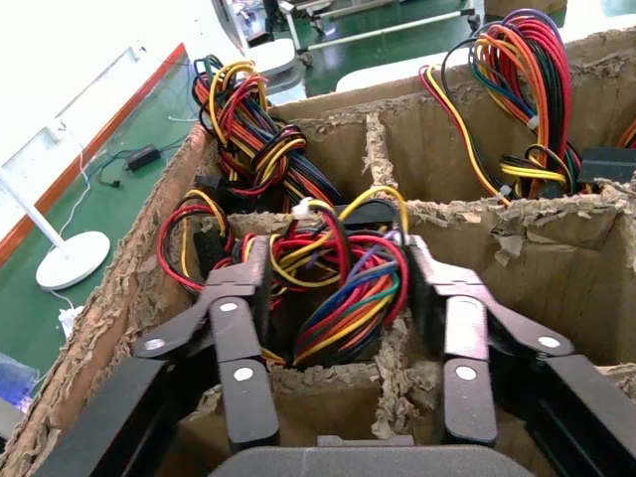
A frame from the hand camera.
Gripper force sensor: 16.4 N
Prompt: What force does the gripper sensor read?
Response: 16.4 N

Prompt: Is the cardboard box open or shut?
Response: The cardboard box is open.

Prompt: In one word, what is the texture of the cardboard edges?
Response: Ragged

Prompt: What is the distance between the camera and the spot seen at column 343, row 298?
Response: Approx. 0.144 m

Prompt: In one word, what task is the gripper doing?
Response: Picking

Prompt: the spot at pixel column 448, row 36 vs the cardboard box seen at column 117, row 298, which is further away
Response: The spot at pixel column 448, row 36

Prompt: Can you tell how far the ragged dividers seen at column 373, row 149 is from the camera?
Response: Approx. 0.220 m

